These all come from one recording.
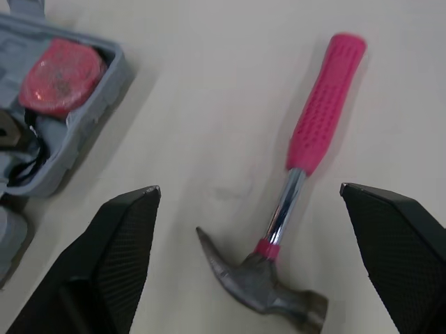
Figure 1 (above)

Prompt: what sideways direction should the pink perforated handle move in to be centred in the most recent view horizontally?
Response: Left

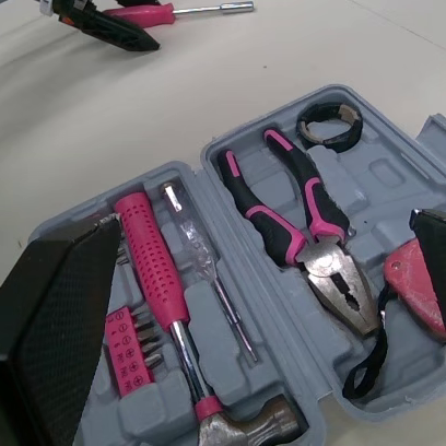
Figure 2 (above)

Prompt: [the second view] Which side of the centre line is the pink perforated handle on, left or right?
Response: Left

